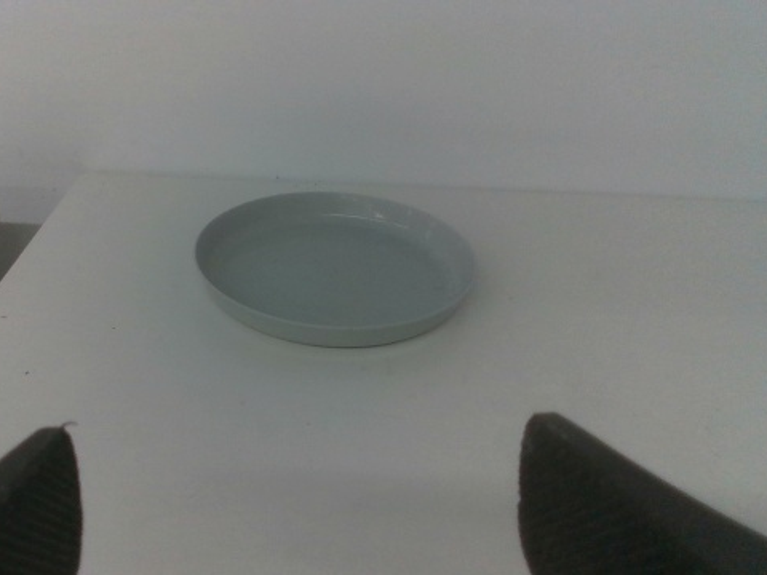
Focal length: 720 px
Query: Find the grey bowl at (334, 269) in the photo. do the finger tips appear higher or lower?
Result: In the photo, the finger tips appear lower than the grey bowl at (334, 269).
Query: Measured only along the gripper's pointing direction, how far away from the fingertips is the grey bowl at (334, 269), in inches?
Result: The grey bowl at (334, 269): 14.0 in.
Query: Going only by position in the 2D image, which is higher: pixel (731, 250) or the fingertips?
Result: Pixel (731, 250) is higher in the 2D image.
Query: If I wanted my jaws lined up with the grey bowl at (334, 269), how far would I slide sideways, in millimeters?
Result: 36 mm to the right, more or less.
